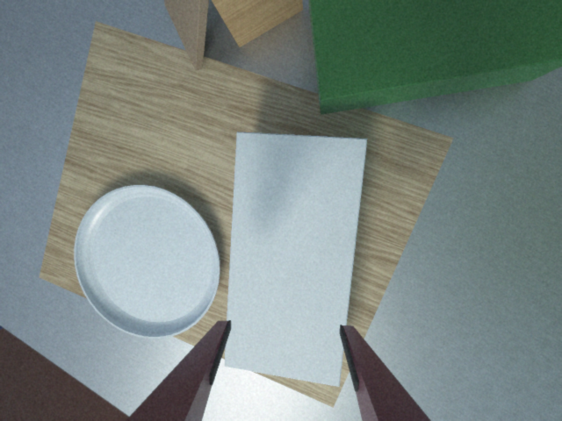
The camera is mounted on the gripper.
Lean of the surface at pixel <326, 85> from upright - 90 degrees
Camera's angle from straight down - 10 degrees
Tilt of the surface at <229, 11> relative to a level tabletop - 90 degrees
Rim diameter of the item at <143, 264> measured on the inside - 139 mm
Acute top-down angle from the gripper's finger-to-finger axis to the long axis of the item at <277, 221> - 87 degrees
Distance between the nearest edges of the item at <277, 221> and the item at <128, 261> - 19 mm
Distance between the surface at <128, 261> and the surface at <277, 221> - 162 mm
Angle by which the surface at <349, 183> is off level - 0 degrees
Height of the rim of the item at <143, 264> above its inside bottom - 10 mm
